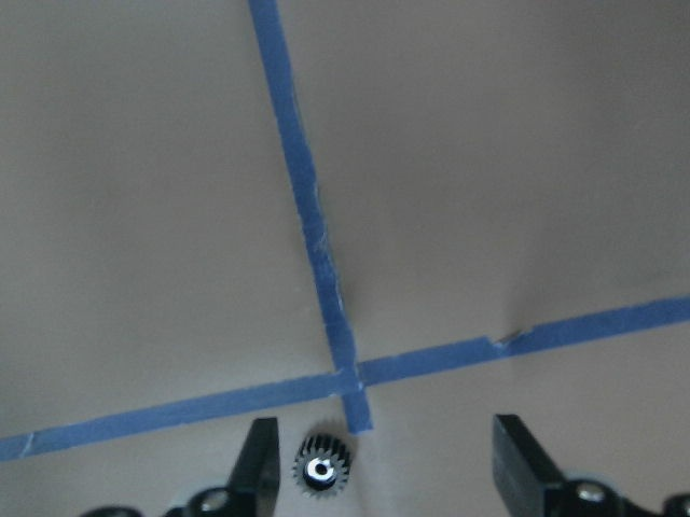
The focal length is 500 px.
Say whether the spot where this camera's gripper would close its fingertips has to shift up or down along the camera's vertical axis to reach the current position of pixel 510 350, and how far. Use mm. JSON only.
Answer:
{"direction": "up", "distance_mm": 23}

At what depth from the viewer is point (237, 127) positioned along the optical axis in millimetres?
194

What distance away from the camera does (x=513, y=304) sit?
194 millimetres

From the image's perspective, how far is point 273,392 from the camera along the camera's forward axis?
0.203 metres

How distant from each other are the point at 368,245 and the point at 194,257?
0.070 metres

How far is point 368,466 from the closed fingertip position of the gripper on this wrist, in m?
0.052

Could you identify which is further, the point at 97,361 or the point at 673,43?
the point at 97,361

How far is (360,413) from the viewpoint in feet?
0.662

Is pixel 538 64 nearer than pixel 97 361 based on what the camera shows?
Yes

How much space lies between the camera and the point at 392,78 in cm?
18.9

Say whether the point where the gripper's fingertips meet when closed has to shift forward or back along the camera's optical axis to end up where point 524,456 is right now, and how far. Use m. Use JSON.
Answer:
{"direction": "back", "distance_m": 0.034}

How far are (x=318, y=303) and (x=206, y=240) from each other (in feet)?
0.168

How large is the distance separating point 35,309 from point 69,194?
51 mm

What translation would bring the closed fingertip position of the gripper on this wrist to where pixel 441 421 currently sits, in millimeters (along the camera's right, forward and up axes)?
(25, 40, -7)

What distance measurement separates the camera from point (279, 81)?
191 millimetres

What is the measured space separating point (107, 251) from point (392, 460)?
0.472 feet

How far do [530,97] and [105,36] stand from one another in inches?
6.53

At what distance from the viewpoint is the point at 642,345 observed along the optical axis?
0.193 m

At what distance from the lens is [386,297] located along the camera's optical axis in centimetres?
19.7

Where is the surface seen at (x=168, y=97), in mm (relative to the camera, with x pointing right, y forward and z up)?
(-71, 195, 62)

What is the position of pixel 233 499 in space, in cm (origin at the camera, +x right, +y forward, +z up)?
(-2.6, 10.8, -5.3)

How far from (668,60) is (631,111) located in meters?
0.022

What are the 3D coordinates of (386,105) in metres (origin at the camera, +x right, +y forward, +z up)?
(0.013, 0.190, 0.057)

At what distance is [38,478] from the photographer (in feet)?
0.696
